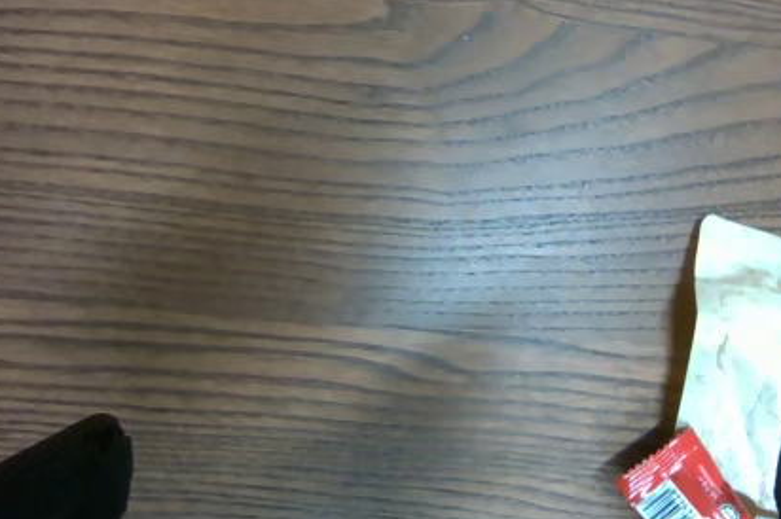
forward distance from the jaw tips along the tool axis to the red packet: 81 millimeters
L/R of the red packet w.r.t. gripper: Right
